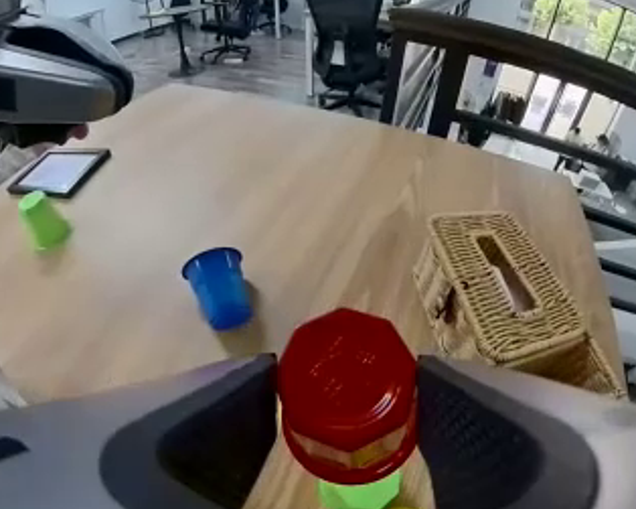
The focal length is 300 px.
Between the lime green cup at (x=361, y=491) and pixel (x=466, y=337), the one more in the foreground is the lime green cup at (x=361, y=491).
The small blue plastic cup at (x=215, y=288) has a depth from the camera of 34 cm.
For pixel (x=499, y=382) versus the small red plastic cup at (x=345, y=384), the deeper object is the small red plastic cup at (x=345, y=384).
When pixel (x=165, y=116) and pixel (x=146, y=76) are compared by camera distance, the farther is pixel (x=146, y=76).
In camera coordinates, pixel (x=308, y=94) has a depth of 264 cm.
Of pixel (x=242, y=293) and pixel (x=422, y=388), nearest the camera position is pixel (x=422, y=388).
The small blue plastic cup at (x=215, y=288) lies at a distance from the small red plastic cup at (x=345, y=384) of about 26 cm.
